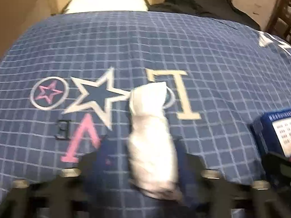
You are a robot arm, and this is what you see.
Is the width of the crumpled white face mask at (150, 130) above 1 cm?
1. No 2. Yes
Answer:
2
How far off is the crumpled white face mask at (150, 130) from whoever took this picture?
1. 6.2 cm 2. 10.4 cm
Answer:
2
